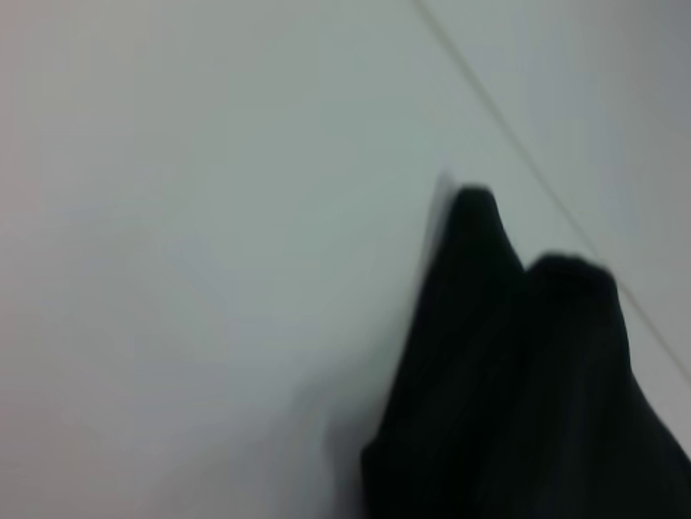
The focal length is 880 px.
<question>depth of the surface at (370,379)
[centimetres]</question>
<answer>24</answer>
<question>Relative to the surface at (207,289), how far back does the surface at (502,175) sit? [centimetres]</question>
<answer>15</answer>
<question>I want to know how far the surface at (103,486) is from the camera. [centimetres]</question>
<answer>17</answer>
